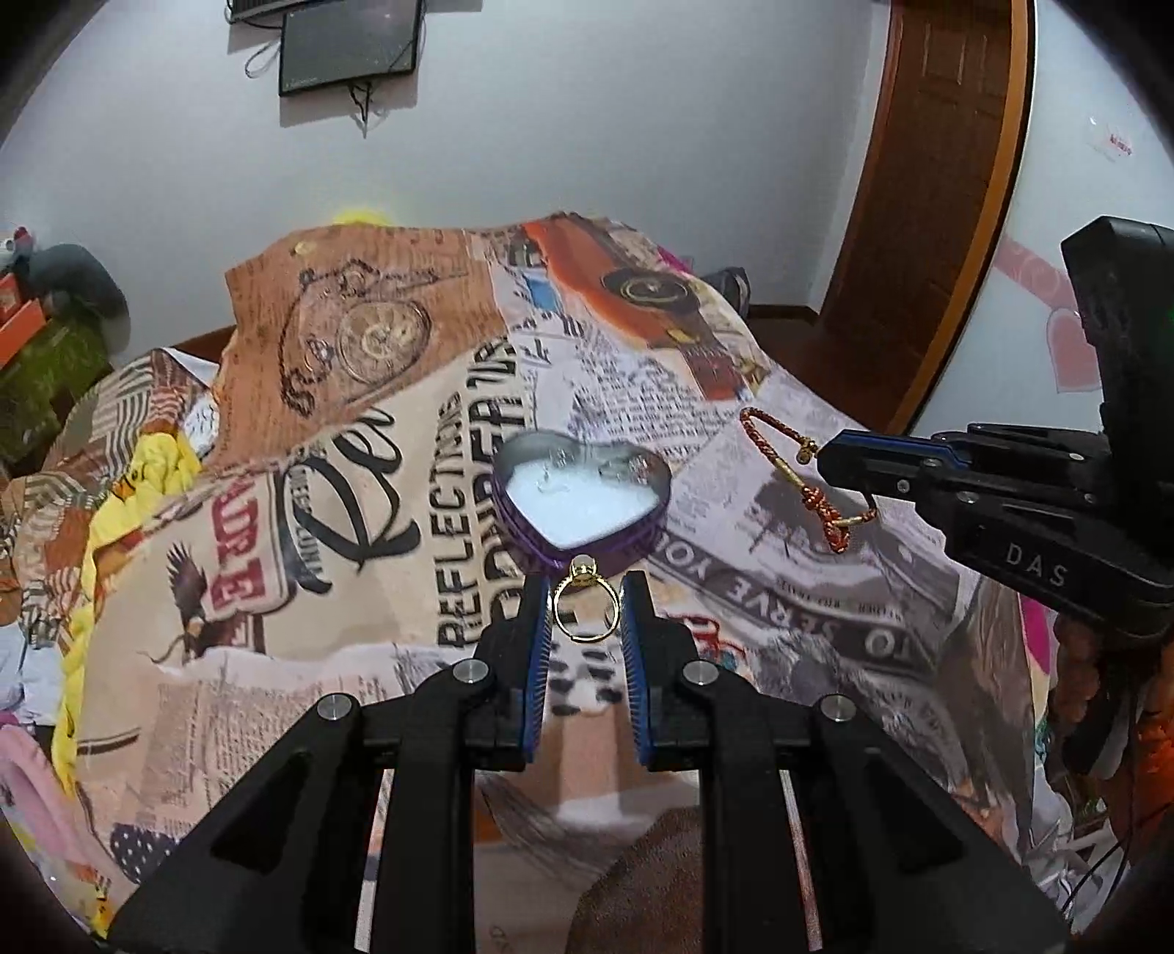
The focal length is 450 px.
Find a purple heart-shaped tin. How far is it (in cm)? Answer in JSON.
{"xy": [529, 539], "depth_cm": 20.9}
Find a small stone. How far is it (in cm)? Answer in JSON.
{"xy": [582, 607], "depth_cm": 21.1}
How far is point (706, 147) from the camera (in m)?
1.302
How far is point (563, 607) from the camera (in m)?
0.210
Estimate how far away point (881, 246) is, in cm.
150.4
